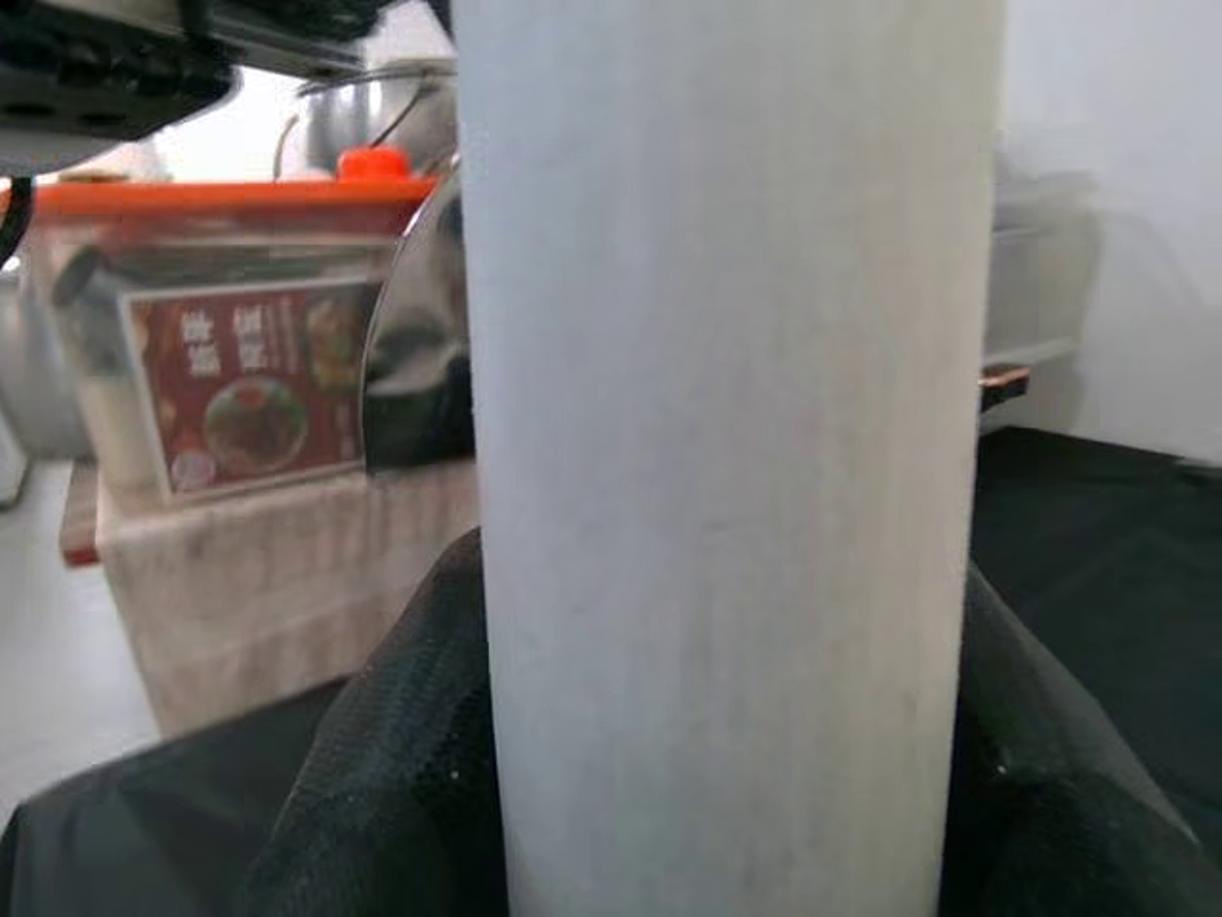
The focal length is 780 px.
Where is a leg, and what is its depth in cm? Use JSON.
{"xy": [726, 480], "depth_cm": 5.0}
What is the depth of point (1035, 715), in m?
0.06
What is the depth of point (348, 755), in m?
0.06
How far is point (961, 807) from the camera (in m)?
0.06
